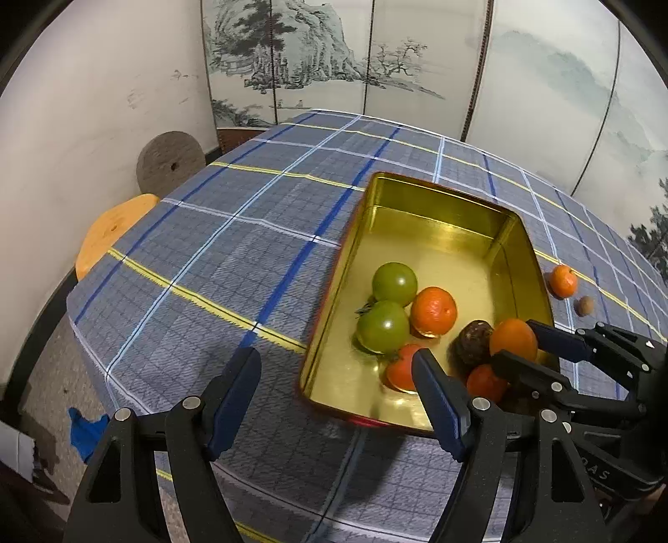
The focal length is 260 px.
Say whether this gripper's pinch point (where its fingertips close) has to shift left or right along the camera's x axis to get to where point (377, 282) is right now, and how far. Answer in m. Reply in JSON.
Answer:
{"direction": "right", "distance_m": 0.032}

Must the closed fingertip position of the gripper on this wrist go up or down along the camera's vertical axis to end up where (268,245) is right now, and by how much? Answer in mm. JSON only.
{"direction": "up", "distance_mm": 72}

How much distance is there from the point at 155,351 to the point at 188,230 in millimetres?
150

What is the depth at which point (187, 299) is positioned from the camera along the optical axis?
20.4 centimetres

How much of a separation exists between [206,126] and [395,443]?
182.4cm

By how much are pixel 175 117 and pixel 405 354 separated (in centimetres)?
168.8

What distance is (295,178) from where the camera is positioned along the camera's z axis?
0.327 m

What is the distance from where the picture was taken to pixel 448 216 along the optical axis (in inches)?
10.58

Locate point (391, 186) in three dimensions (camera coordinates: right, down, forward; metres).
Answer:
(0.062, -0.104, 0.261)

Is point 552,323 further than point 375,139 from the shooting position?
No

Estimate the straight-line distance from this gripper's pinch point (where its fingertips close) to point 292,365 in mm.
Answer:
60

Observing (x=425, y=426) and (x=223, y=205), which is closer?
(x=425, y=426)

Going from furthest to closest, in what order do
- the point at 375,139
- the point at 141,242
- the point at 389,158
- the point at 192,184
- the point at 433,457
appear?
the point at 375,139
the point at 389,158
the point at 192,184
the point at 141,242
the point at 433,457

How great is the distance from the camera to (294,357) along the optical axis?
0.179m

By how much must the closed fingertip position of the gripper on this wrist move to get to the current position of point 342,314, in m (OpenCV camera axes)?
(0.007, -0.010, 0.071)

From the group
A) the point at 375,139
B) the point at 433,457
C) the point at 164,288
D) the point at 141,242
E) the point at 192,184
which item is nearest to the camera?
the point at 433,457

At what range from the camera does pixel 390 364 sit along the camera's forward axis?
0.159 meters

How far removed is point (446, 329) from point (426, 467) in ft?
0.332

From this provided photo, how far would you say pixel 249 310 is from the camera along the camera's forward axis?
0.202 metres

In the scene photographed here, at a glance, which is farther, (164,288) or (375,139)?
(375,139)

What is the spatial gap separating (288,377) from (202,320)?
0.089 metres

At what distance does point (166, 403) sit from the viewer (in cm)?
14.5

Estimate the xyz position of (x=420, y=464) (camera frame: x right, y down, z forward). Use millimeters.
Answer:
(57, 121, 132)

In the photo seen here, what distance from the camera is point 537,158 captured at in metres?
0.619

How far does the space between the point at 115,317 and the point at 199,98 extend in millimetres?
1639

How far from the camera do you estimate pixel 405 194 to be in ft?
0.864

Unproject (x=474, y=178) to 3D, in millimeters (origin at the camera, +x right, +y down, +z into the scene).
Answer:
(241, -180, 370)
